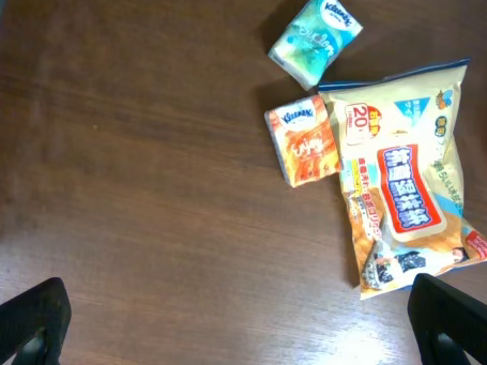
Vertical offset of the packet at pixel x=322, y=29 w.r.t. gripper axis, gripper frame. Report lengths in centimetres. Answer: 5.1 centimeters up
Sideways distance, fingertips to the packet at pixel x=322, y=29 (centimetres)? Answer: 7.3 centimeters right
After going 50 centimeters forward, am I still short of the packet at pixel x=322, y=29? Answer: no
